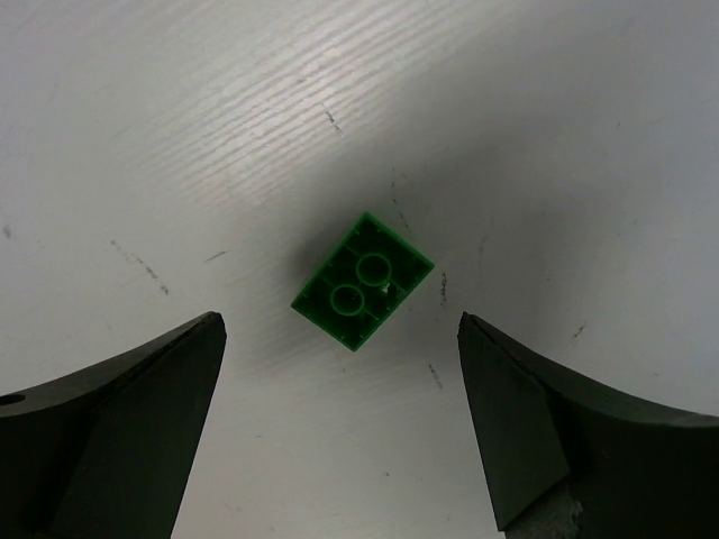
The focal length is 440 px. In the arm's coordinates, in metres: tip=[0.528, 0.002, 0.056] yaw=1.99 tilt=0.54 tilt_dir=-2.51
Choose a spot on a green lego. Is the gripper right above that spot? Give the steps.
Green lego: at (373, 270)
Where the gripper would land: (350, 301)
Offset right in the picture ~ 0.009 m
Offset up in the picture ~ 0.012 m
Picture right, in the arm's axes = (cos(yaw), sin(yaw)) = (cos(1.99), sin(1.99)) = (-0.407, 0.913)
Picture up, in the arm's axes = (-sin(yaw), cos(yaw)) = (-0.913, -0.407)
Move = offset right * picture right + offset up * picture up = 0.009 * (-0.407, 0.913) + 0.012 * (-0.913, -0.407) = (-0.015, 0.003) m
Target = tip + move = (0.528, 0.002) + (-0.015, 0.003) = (0.513, 0.005) m
Length of the move = sqrt((-0.015)**2 + 0.003**2) = 0.015 m
Lined up (within 0.02 m)? 0.015 < 0.02, so yes
